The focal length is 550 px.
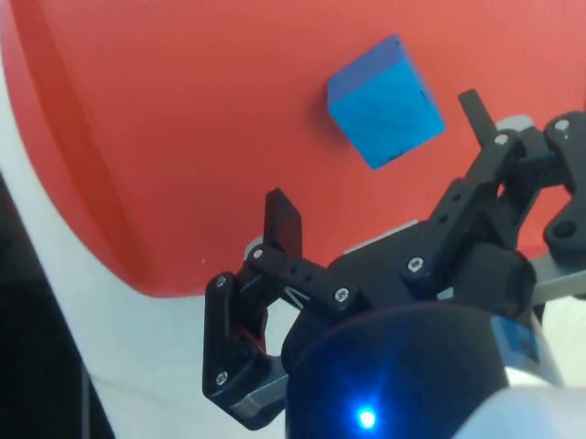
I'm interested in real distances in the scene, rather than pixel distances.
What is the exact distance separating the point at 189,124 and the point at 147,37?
0.195 ft

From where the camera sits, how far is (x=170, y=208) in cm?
41.2

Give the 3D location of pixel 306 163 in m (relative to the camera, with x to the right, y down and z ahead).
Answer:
(0.008, -0.046, 0.384)

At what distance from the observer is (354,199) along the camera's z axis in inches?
15.70

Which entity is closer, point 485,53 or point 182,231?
point 485,53

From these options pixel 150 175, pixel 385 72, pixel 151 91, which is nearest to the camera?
pixel 385 72

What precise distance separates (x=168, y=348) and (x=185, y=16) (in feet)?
0.972

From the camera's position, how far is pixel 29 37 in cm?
32.7

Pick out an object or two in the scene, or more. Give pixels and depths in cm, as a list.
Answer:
- blue cube (385, 101): 30.4 cm
- red tray (166, 128): 37.4 cm

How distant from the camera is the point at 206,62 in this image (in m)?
0.346

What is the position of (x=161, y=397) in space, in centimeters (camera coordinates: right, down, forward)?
(-13.0, 16.4, 54.7)

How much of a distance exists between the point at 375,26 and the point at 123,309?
0.310 meters

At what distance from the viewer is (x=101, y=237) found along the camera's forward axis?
402mm

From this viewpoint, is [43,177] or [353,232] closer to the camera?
[43,177]

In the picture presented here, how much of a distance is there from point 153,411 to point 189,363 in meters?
0.086

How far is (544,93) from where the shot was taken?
34.6 cm

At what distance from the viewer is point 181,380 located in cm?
53.0

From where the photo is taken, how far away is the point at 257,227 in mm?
418
